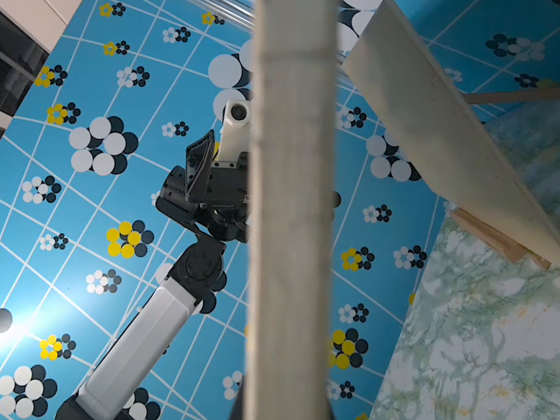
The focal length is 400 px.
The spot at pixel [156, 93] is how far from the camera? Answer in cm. 85.6 cm
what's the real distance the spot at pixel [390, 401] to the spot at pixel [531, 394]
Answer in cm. 30.2 cm
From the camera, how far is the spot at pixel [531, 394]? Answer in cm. 44.7 cm
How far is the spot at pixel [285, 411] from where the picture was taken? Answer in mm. 55 mm
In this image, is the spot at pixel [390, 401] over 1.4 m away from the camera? no
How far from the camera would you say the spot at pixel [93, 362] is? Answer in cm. 83.6 cm
